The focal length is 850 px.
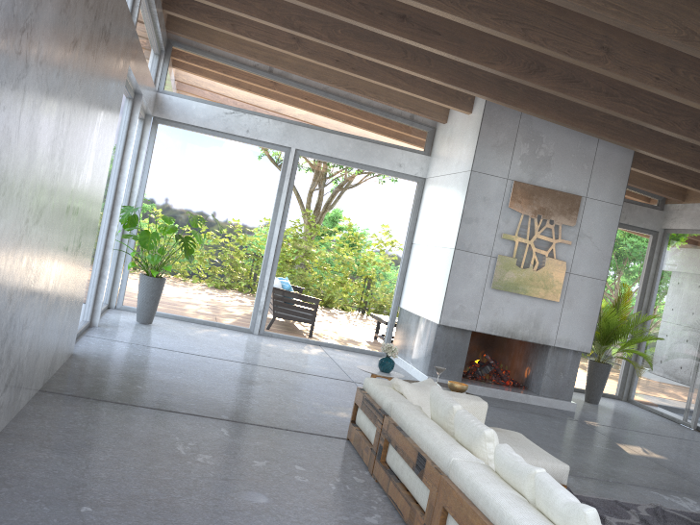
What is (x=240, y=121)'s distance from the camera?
11903 millimetres

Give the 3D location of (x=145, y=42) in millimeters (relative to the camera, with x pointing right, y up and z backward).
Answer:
(-2328, 2503, -9845)

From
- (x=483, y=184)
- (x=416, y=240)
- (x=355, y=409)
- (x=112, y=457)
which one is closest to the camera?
(x=112, y=457)

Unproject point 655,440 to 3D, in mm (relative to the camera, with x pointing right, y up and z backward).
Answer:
(3512, -2052, -9689)

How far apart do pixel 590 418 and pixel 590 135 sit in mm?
3457

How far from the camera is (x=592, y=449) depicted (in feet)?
27.3

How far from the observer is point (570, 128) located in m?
10.0

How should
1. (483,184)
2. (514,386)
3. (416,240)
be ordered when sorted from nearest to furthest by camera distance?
(483,184) → (514,386) → (416,240)

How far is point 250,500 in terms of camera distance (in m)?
4.63

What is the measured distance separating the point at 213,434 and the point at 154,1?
5075 mm

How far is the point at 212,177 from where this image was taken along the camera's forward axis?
11933 mm

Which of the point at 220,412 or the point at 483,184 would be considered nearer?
the point at 220,412

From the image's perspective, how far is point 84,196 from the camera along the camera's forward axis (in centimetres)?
656

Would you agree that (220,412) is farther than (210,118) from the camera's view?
No

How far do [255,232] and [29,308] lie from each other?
7.00 meters

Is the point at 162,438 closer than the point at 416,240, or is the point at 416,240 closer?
the point at 162,438

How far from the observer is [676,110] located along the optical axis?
8.84 meters

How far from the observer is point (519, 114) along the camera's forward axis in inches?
410

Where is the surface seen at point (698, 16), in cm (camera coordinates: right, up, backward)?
(258, 182, -630)

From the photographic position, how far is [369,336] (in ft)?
40.8

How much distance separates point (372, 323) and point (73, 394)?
661cm

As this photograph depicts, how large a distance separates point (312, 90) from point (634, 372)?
21.3 ft

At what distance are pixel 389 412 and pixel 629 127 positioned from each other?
590 cm
